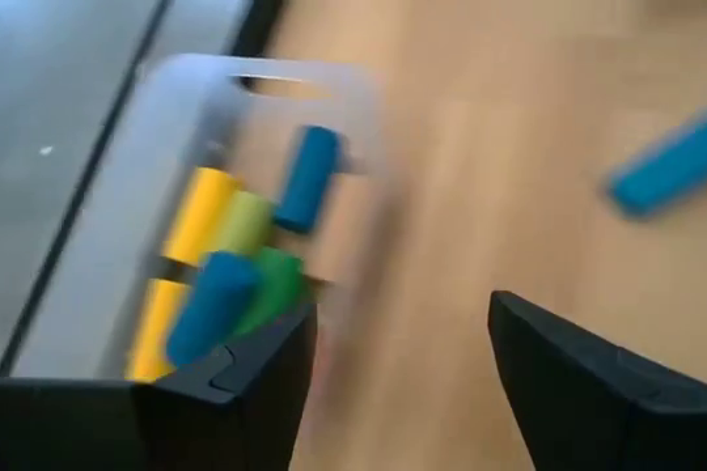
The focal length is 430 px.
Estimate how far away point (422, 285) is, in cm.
24.2
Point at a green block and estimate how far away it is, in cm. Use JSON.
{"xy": [279, 263], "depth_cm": 22.2}
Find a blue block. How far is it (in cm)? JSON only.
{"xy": [220, 296], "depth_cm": 21.5}
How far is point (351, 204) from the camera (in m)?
0.237
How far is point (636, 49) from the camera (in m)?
0.244
